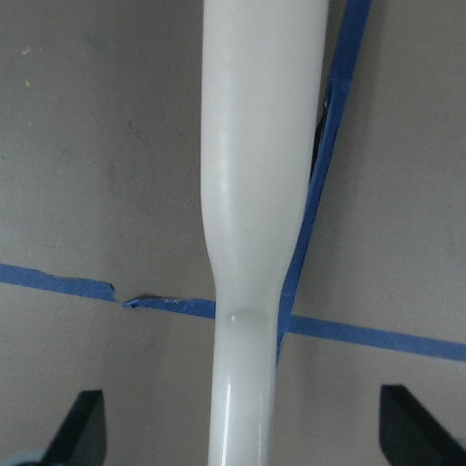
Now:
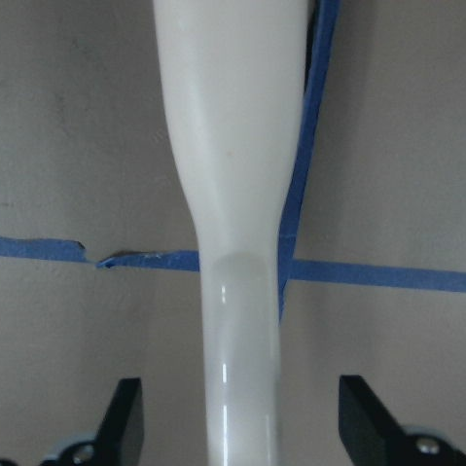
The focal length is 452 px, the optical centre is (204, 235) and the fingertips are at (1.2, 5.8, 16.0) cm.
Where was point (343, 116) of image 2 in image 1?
[340, 200]
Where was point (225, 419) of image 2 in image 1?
[224, 452]
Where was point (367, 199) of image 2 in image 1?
[356, 270]
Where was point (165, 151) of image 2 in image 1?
[193, 215]
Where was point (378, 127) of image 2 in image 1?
[368, 212]
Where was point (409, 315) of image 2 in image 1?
[388, 373]
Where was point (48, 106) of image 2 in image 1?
[101, 171]
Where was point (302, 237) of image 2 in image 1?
[299, 297]
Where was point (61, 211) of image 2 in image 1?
[99, 256]
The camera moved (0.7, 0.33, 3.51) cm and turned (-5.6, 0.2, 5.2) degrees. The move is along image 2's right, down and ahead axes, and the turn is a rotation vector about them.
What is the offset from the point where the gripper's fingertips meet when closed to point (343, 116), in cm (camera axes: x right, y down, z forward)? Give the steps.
Same point in image 1: (340, 200)
Lens distortion: small
Without the rotation = (340, 200) rotated by (5.6, -0.2, -5.2) degrees = (334, 143)
Shift in y = 143 − 116 = 27 px
Pixels from centre = 143 − 235 = -92 px
Depth = (focal length × move down − pixels from centre × move ahead) / shift = (452 × 0.33 − (-92) × 3.51) / 27 = (149.16 − (-322.92)) / 27 = 472.08 / 27 = 17.5 cm
Right of the camera = (x − centre x) × depth / focal length = (343 − 204) × 17.5 / 452 = 5.4 cm
Down from the camera = (y − centre y) × depth / focal length = (116 − 235) × 17.5 / 452 = -4.6 cm
From the fingertips = (right, down, depth) − fingertips = (5.4, -4.6, 17.5) − (1.2, 5.8, 16.0) = (4.2, -10.4, 1.5) cm
If I closed now, would that point be between the fingertips? no
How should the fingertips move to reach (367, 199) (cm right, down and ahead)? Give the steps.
Same point in image 1: (356, 270)
Lens distortion: small
Without the rotation = (356, 270) rotated by (5.6, -0.2, -5.2) degrees = (355, 212)
Shift in y = 212 − 199 = 13 px
Pixels from centre = 212 − 235 = -23 px
Depth = (focal length × move down − pixels from centre × move ahead) / shift = (452 × 0.33 − (-23) × 3.51) / 13 = (149.16 − (-80.73)) / 13 = 229.89 / 13 = 17.7 cm
Right of the camera = (x − centre x) × depth / focal length = (367 − 204) × 17.7 / 452 = 6.4 cm
Down from the camera = (y − centre y) × depth / focal length = (199 − 235) × 17.7 / 452 = -1.4 cm
From the fingertips = (right, down, depth) − fingertips = (6.4, -1.4, 17.7) − (1.2, 5.8, 16.0) = (5.2, -7.2, 1.7) cm
If I closed now, would that point be between the fingertips? no
